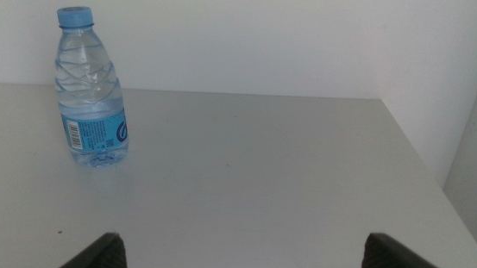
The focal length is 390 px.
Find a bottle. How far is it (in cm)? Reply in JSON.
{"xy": [85, 81], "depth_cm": 38.8}
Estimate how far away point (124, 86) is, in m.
0.641
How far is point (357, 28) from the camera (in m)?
0.571
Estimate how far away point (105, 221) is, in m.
0.355
